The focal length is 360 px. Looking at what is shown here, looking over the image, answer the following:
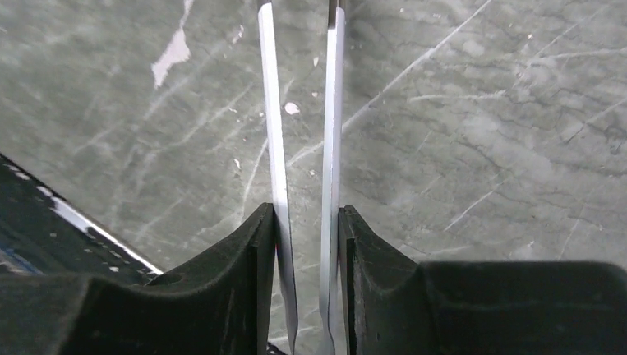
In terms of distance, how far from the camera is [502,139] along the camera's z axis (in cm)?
17.5

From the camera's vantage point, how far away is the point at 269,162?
0.208m

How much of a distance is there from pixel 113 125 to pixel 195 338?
0.211 metres

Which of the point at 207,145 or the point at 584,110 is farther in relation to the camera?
the point at 207,145

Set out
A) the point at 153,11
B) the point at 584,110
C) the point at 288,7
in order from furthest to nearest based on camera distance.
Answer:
the point at 153,11
the point at 288,7
the point at 584,110

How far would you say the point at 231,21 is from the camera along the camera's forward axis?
202 millimetres

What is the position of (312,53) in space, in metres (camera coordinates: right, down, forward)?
(0.000, -0.068, 0.193)

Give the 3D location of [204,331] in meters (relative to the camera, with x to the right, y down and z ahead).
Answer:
(-0.020, 0.029, 0.067)

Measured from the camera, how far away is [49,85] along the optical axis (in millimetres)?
241

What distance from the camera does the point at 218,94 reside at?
0.691 feet

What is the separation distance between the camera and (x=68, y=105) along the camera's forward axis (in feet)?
0.786

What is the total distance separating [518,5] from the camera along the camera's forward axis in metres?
0.164

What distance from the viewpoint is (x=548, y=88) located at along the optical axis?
16.6cm

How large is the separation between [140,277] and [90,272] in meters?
0.040

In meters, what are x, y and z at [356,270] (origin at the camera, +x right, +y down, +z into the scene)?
(0.011, 0.024, 0.094)

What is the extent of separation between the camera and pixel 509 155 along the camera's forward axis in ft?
0.574

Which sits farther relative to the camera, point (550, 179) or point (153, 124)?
point (153, 124)

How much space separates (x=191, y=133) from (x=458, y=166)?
15.5 centimetres

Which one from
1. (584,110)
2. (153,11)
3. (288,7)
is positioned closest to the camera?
(584,110)

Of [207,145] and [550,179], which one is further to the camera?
[207,145]

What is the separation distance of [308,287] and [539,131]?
5.89 inches

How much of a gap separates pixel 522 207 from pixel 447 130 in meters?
0.054

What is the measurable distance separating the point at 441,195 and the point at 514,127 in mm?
48
